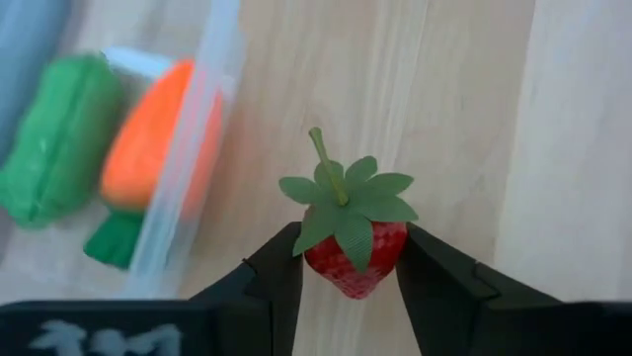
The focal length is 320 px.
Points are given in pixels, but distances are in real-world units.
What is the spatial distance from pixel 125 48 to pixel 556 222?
0.751 ft

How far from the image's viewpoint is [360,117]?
15.2cm

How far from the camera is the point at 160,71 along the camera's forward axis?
17.0 centimetres

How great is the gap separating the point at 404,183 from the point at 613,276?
0.11 m

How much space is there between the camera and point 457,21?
0.15m

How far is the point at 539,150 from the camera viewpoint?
0.14 meters

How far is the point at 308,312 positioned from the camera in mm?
143

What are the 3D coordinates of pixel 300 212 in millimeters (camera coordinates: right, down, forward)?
(-8, 15, 150)

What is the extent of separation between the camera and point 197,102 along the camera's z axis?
0.357 ft

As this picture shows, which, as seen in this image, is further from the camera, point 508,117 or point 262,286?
point 508,117

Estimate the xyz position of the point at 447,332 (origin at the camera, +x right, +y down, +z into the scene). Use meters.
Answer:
(0.028, 0.033, 0.069)

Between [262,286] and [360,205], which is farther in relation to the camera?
[360,205]

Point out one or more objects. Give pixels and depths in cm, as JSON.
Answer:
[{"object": "small red strawberry", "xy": [353, 259], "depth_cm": 8.6}]

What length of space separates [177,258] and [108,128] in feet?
0.24

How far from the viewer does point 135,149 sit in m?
0.12

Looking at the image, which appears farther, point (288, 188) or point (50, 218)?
point (50, 218)

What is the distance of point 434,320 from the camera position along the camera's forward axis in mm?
76
